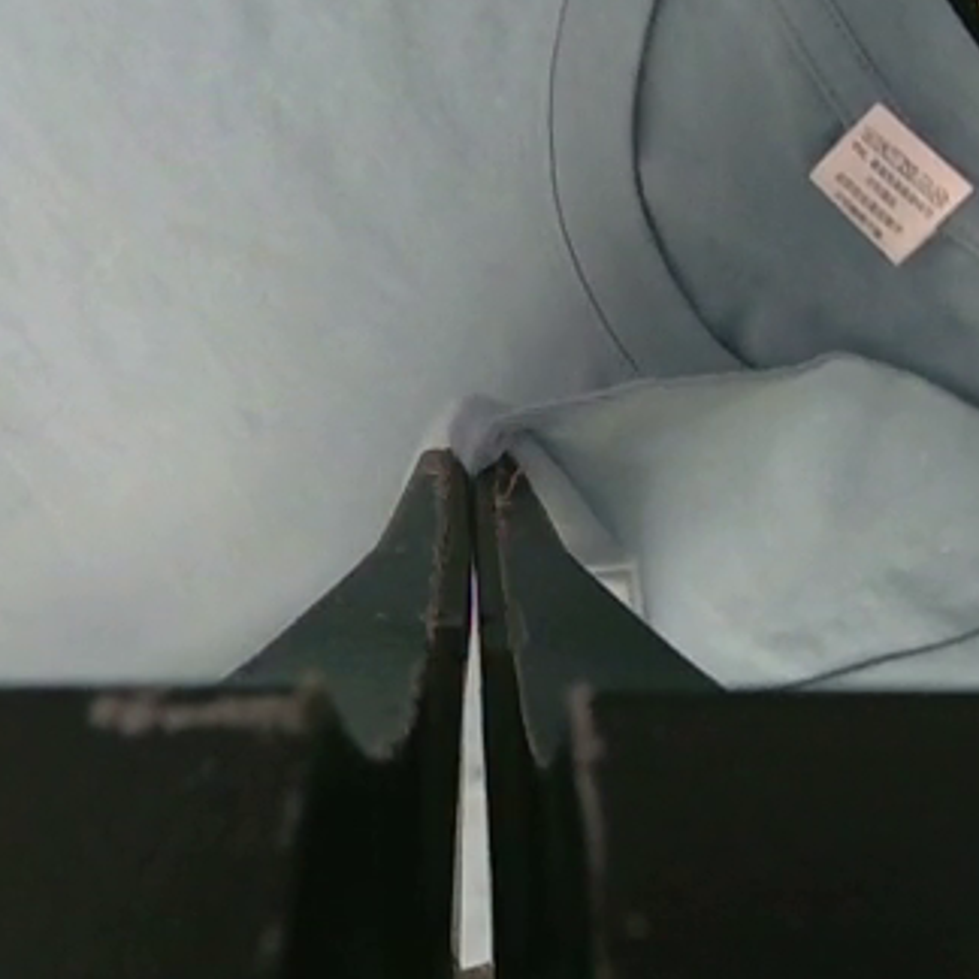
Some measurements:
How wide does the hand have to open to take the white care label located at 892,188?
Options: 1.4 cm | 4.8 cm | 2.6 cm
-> 2.6 cm
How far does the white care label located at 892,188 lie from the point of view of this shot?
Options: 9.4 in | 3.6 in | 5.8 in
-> 9.4 in
